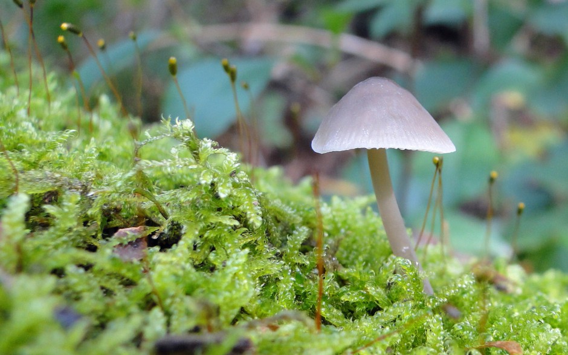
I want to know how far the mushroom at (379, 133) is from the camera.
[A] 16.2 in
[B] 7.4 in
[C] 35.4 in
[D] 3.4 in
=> D
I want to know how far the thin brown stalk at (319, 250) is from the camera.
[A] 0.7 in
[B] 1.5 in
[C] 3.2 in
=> C
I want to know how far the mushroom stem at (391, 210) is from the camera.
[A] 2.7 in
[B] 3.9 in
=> B
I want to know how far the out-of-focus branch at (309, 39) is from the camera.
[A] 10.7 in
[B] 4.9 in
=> A
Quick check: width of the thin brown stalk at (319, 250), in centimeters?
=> 0.1 cm
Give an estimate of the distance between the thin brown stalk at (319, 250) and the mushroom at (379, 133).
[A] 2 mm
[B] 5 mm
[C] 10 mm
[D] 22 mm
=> D
